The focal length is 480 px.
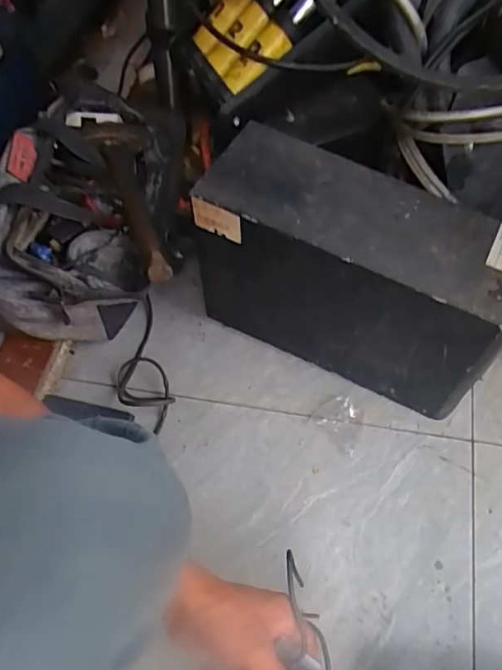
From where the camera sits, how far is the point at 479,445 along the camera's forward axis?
61.7cm

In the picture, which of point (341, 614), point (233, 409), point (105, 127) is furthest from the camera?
point (105, 127)

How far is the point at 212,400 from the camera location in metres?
0.69

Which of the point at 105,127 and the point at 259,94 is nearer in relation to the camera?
the point at 259,94

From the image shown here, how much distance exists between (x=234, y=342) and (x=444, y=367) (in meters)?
0.32

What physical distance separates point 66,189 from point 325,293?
1.454 feet

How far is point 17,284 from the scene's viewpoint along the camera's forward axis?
2.187 ft

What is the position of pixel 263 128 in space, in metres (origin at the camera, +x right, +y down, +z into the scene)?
(0.023, -0.235, 0.647)

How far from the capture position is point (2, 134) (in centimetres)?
83.0

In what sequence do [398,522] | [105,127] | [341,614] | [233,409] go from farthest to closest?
[105,127] → [233,409] → [398,522] → [341,614]

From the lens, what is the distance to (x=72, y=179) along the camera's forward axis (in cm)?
81.6

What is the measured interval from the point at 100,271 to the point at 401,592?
572mm

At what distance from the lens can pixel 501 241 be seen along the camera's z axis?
534mm

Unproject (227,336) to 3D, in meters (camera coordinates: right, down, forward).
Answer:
(-0.029, 0.016, 0.752)

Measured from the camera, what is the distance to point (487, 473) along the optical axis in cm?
59.1

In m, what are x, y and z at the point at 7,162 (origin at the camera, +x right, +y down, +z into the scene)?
(-0.319, -0.212, 0.745)

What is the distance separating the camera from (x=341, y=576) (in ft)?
1.74

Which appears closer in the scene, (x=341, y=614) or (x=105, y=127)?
(x=341, y=614)

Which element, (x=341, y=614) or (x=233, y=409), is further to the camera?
(x=233, y=409)

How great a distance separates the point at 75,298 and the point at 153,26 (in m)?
0.47

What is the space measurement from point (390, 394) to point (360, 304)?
16.8cm

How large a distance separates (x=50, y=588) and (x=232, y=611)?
0.23 m

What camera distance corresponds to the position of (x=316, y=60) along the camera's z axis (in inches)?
26.13
